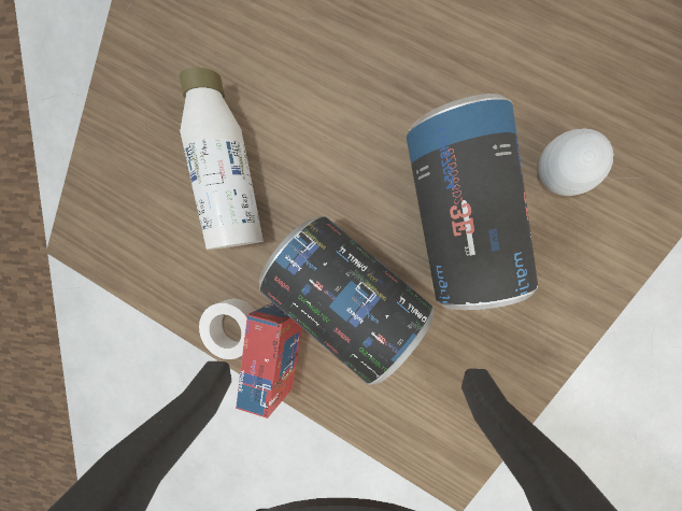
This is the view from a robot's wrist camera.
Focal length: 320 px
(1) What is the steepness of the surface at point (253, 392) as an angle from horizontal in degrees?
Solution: Approx. 0 deg.
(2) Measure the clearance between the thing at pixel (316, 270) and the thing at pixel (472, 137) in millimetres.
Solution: Approx. 5 millimeters.
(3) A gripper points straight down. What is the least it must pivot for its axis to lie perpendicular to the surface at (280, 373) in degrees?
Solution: Approx. 90 deg.
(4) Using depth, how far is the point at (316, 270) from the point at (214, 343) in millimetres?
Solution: Approx. 149 millimeters.
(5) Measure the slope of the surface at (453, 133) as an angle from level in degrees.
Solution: Approx. 12 deg.
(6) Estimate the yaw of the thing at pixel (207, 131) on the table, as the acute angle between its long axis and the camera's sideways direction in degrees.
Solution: Approx. 80 deg.
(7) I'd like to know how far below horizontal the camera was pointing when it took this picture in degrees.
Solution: Approx. 75 deg.
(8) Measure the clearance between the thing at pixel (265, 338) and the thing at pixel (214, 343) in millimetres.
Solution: Approx. 10 millimeters.
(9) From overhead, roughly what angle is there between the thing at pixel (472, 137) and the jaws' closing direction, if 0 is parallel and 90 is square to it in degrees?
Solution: Approx. 76 deg.
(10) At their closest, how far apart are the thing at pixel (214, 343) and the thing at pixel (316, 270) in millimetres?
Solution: Approx. 44 millimeters.
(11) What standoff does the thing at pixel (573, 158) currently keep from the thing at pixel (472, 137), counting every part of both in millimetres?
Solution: Approx. 17 millimeters.
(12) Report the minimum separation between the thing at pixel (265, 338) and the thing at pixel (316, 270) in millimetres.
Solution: Approx. 6 millimeters.
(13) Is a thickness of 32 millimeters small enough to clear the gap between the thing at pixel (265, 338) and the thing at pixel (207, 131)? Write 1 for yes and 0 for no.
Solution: 1
